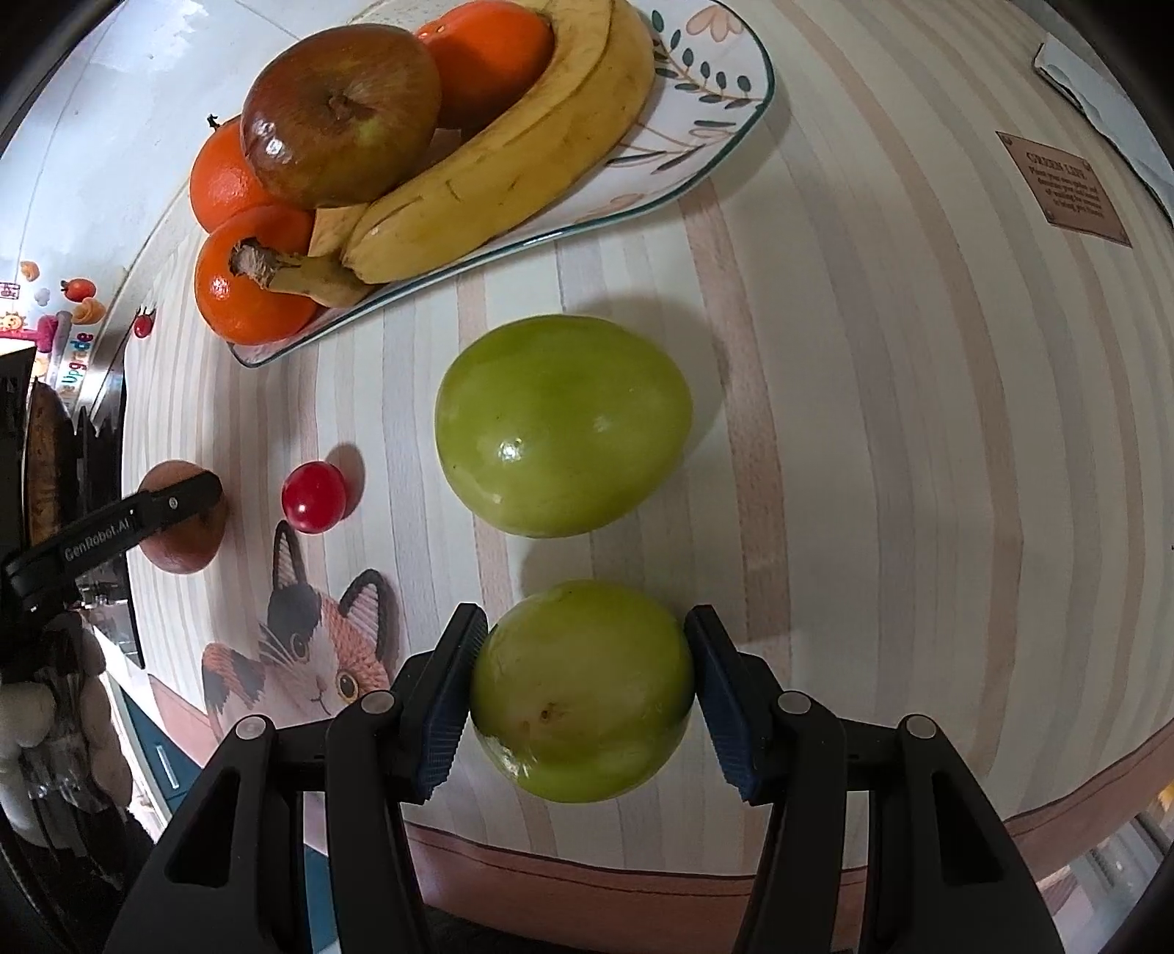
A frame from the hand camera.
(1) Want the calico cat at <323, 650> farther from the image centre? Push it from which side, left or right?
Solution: Right
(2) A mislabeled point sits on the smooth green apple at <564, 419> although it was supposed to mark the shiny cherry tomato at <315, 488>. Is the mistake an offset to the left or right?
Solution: Right
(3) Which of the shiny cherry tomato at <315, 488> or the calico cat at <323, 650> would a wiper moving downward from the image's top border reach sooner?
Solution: The shiny cherry tomato
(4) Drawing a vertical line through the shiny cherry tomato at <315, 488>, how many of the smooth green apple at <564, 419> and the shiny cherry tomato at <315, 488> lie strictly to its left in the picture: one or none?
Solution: None
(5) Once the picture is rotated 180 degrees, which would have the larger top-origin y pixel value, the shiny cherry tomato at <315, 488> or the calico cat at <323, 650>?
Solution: The shiny cherry tomato
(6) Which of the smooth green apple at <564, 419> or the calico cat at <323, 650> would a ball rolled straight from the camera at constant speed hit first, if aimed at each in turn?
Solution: The smooth green apple
